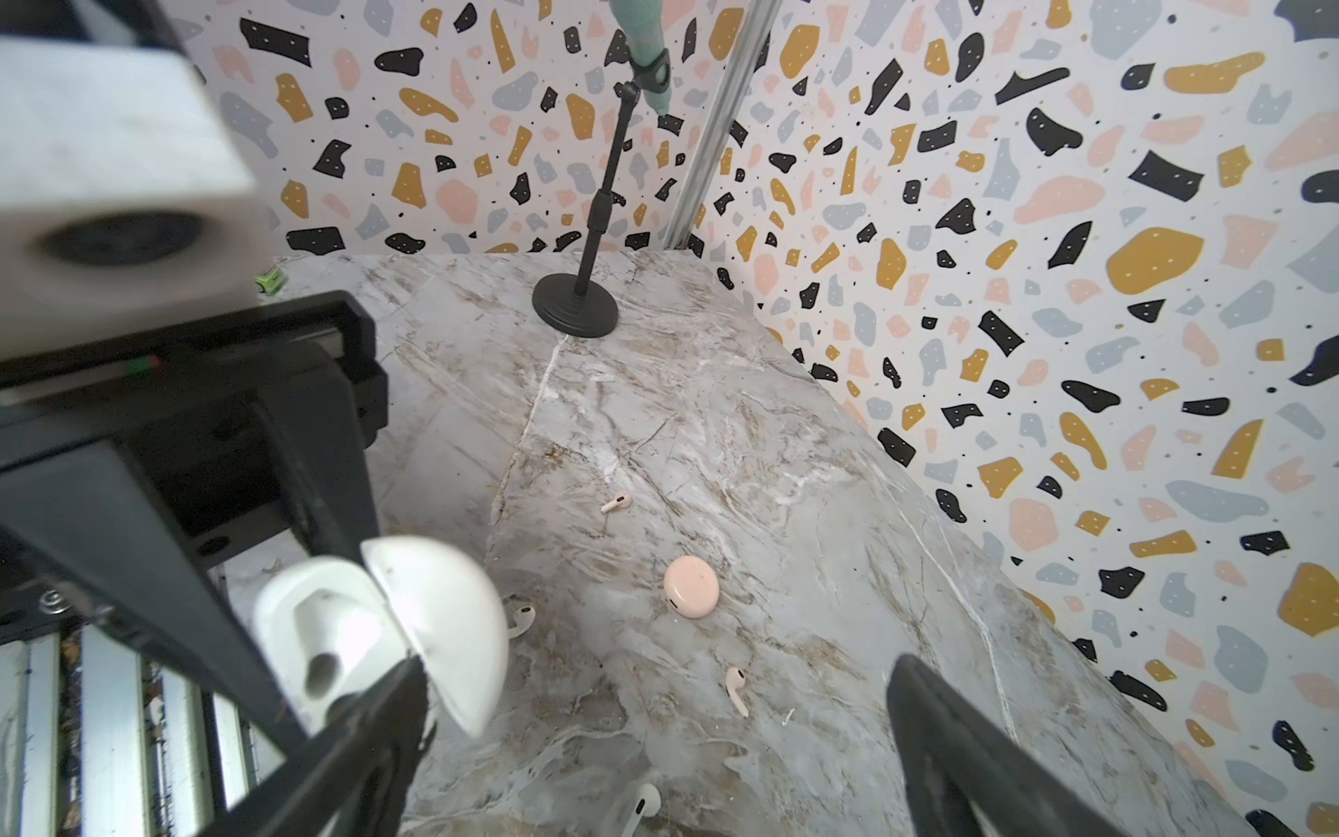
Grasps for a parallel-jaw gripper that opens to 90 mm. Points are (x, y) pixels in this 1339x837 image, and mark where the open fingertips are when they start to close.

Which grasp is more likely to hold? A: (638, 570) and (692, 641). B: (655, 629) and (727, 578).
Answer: B

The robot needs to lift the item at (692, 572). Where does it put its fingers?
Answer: [[658, 561], [717, 623]]

